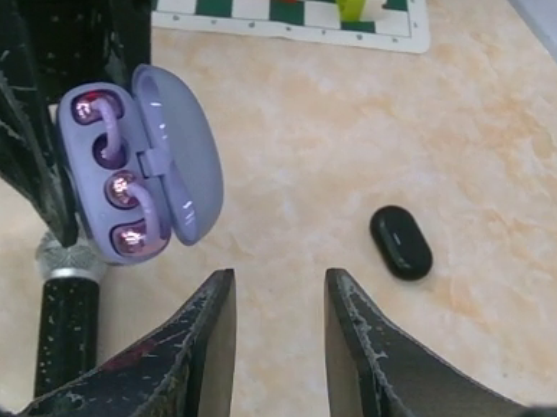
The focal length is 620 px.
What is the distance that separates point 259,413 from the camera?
44.7 cm

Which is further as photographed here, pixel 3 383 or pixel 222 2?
pixel 222 2

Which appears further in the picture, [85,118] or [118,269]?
[118,269]

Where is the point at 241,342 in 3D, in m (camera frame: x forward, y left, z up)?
(0.469, 0.028, -0.100)

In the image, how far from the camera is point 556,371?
48.6 cm

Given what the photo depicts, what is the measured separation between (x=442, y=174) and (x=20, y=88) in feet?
1.397

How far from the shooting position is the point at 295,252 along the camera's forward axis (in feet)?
1.673

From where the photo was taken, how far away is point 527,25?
0.674 m

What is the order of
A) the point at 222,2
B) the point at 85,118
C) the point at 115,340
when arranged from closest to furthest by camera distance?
the point at 85,118 < the point at 115,340 < the point at 222,2

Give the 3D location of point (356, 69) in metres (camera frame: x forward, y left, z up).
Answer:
(0.612, -0.077, 0.137)

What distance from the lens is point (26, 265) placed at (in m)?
0.479

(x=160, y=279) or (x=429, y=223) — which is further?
(x=429, y=223)

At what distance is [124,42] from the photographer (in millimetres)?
230

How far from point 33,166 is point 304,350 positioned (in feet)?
0.980

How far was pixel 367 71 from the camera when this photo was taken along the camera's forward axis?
614 mm

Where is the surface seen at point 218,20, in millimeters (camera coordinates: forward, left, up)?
(620, 60, 188)

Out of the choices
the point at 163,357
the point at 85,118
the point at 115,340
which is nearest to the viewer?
the point at 163,357

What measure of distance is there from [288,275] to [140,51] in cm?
29.5

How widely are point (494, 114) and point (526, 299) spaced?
19.3cm

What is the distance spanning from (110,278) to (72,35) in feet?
0.864

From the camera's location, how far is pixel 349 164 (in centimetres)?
55.7

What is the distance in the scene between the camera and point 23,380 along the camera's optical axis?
440mm

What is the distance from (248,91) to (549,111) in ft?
0.993
